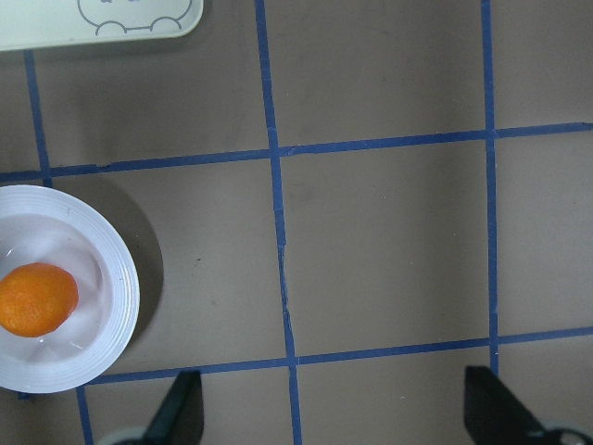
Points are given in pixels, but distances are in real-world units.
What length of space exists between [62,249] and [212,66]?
255 millimetres

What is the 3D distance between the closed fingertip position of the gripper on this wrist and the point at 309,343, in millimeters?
349

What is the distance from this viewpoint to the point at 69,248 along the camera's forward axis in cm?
46.5

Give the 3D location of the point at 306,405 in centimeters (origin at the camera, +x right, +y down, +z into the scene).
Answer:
(0.9, 21.6, 50.9)

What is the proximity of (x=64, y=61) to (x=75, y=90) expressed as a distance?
0.03m

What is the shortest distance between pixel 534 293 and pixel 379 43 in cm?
33.5

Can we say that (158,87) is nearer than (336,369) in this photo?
Yes

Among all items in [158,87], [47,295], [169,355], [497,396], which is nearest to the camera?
[497,396]

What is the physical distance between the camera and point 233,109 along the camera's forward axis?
46.0cm

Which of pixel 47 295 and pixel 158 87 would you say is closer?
pixel 47 295

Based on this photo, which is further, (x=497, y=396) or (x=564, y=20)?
(x=564, y=20)

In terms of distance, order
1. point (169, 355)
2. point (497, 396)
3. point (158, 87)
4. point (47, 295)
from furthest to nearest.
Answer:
point (169, 355) → point (158, 87) → point (47, 295) → point (497, 396)

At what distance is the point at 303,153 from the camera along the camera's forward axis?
1.541 feet

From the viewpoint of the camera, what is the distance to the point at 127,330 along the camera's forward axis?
454 mm

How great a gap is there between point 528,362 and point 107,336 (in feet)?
1.59

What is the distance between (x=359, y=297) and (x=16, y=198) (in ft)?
1.23

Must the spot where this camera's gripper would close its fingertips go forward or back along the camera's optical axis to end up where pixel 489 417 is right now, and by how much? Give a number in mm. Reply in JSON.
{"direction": "back", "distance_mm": 33}

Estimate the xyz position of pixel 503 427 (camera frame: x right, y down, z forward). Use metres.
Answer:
(0.057, 0.057, 0.119)

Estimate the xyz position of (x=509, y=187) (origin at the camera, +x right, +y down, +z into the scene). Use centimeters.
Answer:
(23.7, -3.9, 48.4)

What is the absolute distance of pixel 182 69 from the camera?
453 mm

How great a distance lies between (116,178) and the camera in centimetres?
46.5

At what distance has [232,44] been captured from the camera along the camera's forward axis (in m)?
0.45

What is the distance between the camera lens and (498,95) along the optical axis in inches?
18.50

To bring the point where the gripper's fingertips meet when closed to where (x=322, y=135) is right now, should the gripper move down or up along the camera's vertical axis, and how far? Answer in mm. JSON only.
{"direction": "up", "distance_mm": 152}

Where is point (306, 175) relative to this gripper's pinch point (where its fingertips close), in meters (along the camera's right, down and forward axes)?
(-0.003, -0.109, 0.313)

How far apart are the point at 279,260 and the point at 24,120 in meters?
0.31

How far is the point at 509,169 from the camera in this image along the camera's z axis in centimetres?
48.1
